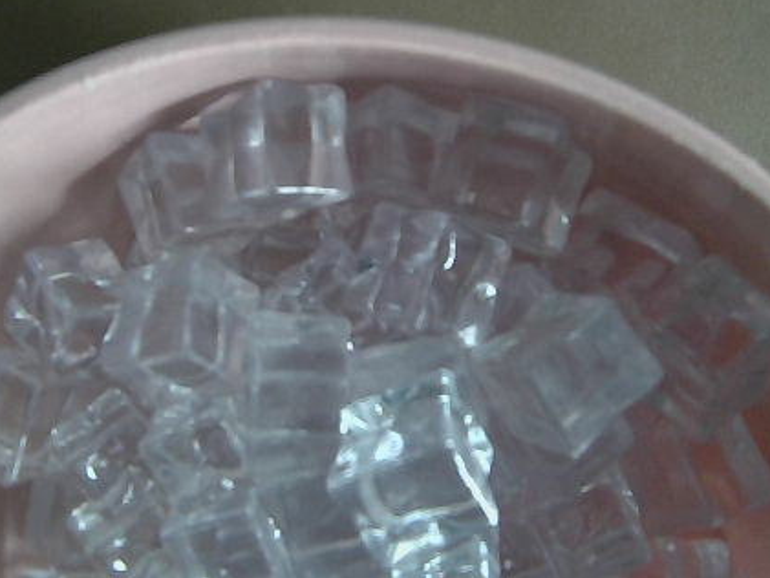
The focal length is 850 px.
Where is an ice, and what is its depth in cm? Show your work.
Pixel: (513, 171)
Opposite edges: (453, 143), (579, 199)
Size in the image = √((579 - 453)² + (199 - 143)²) = 138 px
Actual size ≈ 2.7 cm
Depth = focal length · actual size / size in the image = 850 · 2.7 / 138 = 16.6 cm
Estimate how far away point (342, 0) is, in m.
0.209
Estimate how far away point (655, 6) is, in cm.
20.6
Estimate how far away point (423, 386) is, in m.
0.151
